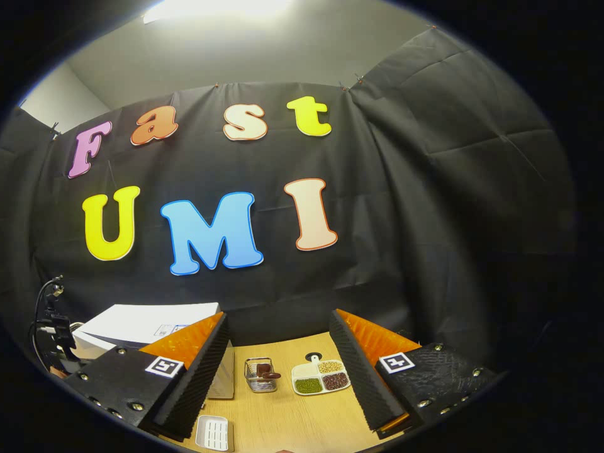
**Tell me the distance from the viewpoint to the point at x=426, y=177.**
~63.0 cm.

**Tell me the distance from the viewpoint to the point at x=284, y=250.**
~72.3 cm.

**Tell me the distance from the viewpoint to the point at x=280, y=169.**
~75.7 cm.

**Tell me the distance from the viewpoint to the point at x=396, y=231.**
~76.4 cm.

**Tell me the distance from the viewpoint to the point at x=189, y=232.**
~62.3 cm.

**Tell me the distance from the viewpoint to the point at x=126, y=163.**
~53.9 cm.

